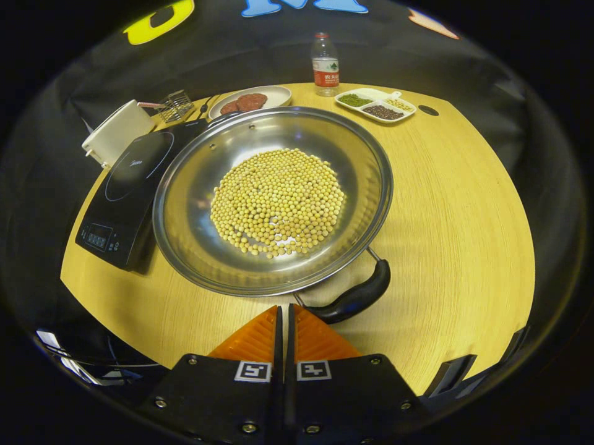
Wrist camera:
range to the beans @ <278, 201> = 0.241 m.
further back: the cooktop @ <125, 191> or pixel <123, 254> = The cooktop @ <125, 191>.
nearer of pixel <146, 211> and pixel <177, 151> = Pixel <146, 211>.
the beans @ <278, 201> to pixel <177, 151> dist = 0.218 m.
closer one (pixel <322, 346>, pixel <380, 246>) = Pixel <322, 346>.
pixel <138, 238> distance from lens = 0.206 m.
